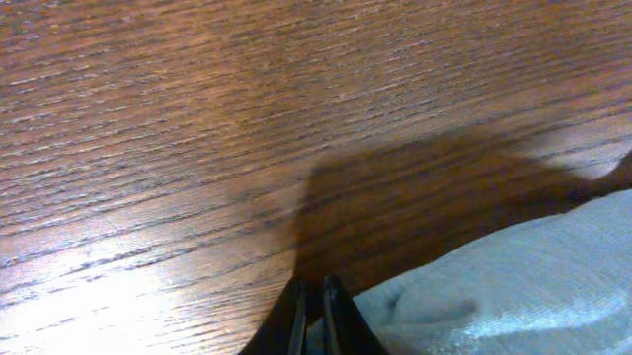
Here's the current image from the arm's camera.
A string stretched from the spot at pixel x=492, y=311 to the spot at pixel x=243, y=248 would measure 7.9 cm.
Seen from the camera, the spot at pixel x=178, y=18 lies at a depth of 6.9 cm.
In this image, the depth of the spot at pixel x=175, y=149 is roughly 7.7 cm.
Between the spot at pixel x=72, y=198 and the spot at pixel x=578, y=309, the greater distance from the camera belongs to the spot at pixel x=578, y=309.
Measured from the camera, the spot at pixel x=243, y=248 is 8.9 cm away.
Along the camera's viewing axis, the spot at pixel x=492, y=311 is 9.9 cm out.
